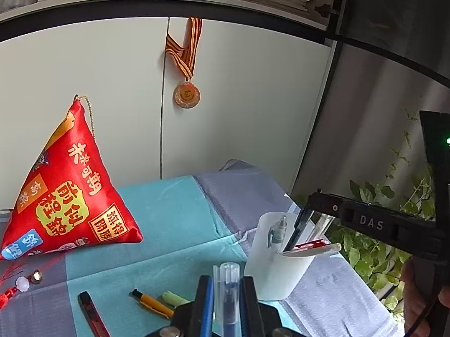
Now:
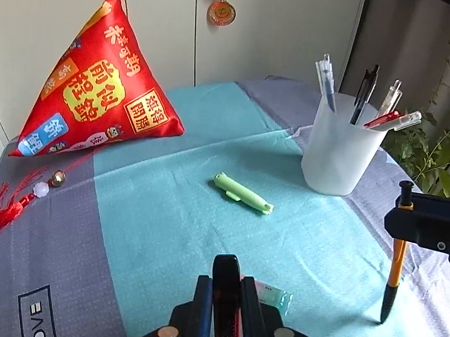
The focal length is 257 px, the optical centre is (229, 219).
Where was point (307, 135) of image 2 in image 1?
[254, 238]
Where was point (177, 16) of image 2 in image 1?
[145, 99]
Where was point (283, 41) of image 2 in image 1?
[246, 120]
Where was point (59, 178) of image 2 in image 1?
[37, 277]
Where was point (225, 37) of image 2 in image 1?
[190, 119]
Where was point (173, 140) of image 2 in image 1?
[133, 246]
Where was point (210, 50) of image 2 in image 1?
[176, 132]
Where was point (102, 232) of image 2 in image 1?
[77, 333]
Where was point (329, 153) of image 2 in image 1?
[263, 272]
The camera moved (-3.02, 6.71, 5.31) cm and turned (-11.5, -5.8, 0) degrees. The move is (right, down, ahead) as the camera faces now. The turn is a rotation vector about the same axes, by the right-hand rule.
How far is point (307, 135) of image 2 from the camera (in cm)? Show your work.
In image 1: (254, 238)
Lens distortion: too large to triangulate
Estimated depth ≈ 32.9 cm
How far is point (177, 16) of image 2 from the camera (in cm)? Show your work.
In image 1: (145, 99)
Lens distortion: too large to triangulate
Estimated depth ≈ 42.4 cm
